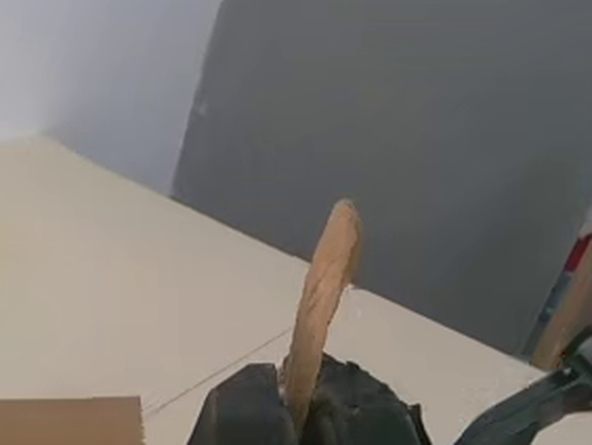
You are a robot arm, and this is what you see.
The thin tan twine handle at (320, 305) — depth? No need to be exact. Write numbers in words.
=> eighty-seven millimetres
What's the camera's distance to the surface at (156, 124)? No need to be exact. Write numbers in words.
=> one thousand nineteen millimetres
How far does the camera sit from the surface at (582, 366)? No need to be exact. Write numbers in words.
=> two hundred thirty-nine millimetres
Checking: how far is the thin tan twine handle at (320, 305) from the surface at (506, 416)? No need to be exact. Write numbers in words.
=> one hundred seventy-two millimetres
Please give distance of the surface at (582, 366) from the surface at (177, 43). No need to be exact. Write numbers in words.
=> eight hundred twenty-four millimetres
How far back from the lens is the surface at (177, 43)? No need to be exact. Write numbers in words.
=> nine hundred ninety-two millimetres
Which has the lower depth value, the surface at (527, 418) or the surface at (139, 82)?
=> the surface at (527, 418)
I'd like to know which is nearer the camera: the surface at (64, 114) or the surface at (506, 416).
=> the surface at (506, 416)
